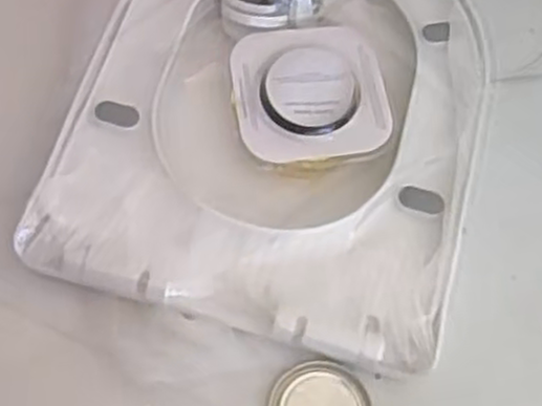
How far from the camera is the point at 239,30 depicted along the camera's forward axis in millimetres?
717

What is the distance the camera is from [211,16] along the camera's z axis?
0.725 metres

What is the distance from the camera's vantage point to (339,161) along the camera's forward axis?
2.203ft

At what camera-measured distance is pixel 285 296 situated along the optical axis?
2.035 ft

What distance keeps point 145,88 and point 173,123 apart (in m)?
0.038

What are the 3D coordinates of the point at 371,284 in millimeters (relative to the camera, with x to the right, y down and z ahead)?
(77, 63, 623)

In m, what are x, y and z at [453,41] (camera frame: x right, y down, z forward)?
(0.162, -0.144, 0.726)

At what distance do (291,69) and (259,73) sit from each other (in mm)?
28

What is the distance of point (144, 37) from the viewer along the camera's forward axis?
70.2 cm

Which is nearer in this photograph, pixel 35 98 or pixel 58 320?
pixel 58 320

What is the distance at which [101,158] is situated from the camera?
65.3cm

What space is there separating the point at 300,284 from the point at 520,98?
0.942ft

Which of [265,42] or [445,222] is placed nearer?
[445,222]

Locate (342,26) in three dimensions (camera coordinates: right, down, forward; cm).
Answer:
(6.3, -15.6, 72.1)

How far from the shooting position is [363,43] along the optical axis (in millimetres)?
716

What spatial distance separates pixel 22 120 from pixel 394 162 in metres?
0.319

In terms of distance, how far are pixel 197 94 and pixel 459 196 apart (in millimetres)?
235

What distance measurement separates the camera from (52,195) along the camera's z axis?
24.86 inches

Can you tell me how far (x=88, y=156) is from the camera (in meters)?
0.653

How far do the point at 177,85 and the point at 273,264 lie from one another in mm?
181
